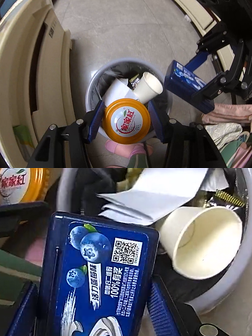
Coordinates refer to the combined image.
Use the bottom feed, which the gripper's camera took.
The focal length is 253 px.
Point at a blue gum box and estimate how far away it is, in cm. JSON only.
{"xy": [93, 304], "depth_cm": 10.3}
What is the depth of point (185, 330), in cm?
7.6
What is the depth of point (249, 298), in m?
0.37
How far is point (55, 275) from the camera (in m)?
0.11
